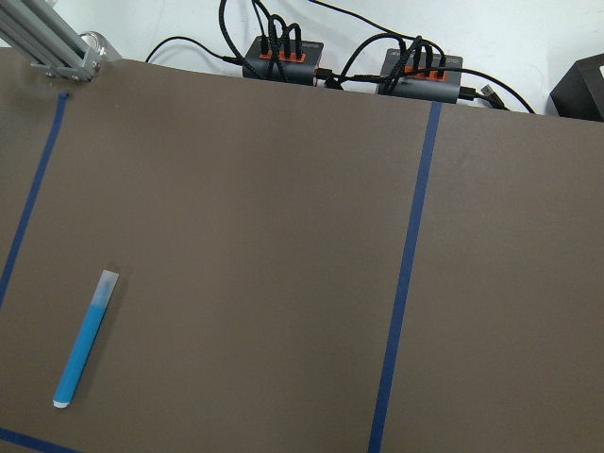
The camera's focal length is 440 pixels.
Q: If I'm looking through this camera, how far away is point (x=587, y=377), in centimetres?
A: It's about 36.5 cm away.
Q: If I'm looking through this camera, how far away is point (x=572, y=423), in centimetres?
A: It's about 35.9 cm away.
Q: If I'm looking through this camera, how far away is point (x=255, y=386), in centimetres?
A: It's about 39.8 cm away.
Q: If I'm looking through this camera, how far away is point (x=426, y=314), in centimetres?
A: It's about 39.3 cm away.
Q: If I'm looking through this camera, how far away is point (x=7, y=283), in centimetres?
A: It's about 45.2 cm away.
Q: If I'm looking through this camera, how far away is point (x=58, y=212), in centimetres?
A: It's about 46.2 cm away.
